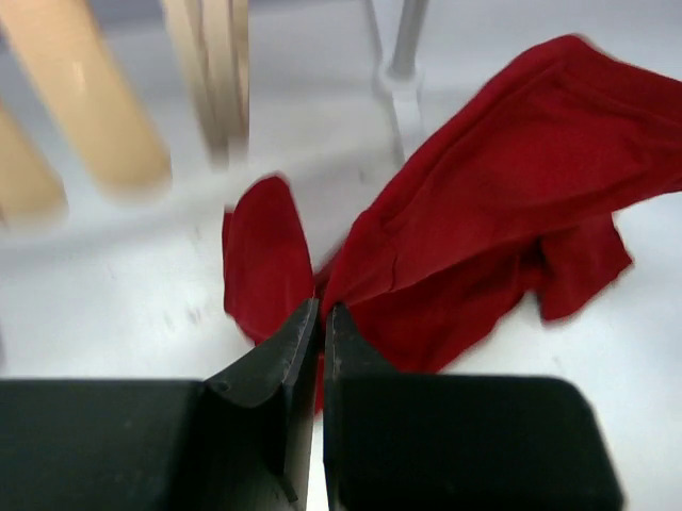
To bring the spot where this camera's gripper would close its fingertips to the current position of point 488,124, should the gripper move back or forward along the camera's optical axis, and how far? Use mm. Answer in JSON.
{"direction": "forward", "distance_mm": 71}

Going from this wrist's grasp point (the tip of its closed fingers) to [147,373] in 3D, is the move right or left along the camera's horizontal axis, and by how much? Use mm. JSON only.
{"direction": "left", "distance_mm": 173}

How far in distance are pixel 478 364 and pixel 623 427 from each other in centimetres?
15.8

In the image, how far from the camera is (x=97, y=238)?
1.383 ft

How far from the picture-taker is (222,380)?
7.8cm

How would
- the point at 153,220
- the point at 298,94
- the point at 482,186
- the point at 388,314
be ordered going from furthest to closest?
1. the point at 298,94
2. the point at 153,220
3. the point at 388,314
4. the point at 482,186

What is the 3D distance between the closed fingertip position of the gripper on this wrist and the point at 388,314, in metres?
0.224

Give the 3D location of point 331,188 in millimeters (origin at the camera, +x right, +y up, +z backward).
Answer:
(-5, 80, -457)

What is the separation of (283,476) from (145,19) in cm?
58.5

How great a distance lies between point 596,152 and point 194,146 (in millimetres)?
382

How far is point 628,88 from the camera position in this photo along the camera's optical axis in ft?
0.750

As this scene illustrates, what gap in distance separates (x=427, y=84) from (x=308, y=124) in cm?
15.7

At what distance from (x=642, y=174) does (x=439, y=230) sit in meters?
0.139

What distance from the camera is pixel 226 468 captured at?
4.3 cm

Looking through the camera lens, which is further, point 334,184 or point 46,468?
point 334,184

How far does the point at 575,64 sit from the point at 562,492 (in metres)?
0.261

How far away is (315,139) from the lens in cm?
47.2

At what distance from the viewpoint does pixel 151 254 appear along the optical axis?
0.422m

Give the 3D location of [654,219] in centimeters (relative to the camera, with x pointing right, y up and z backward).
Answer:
(37.0, 4.9, -47.8)

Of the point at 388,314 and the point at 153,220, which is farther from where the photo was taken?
the point at 153,220

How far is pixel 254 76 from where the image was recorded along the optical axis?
1.602 ft

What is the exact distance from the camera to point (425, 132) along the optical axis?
470 millimetres

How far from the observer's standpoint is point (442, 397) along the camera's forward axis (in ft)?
0.110

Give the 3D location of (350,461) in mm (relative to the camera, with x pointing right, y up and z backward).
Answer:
(1, -15, -30)

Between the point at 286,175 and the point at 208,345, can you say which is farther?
the point at 286,175

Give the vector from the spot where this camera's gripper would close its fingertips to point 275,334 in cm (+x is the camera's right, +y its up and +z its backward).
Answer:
(-1.0, -0.2, 4.3)

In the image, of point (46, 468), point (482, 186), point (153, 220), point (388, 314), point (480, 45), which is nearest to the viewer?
point (46, 468)
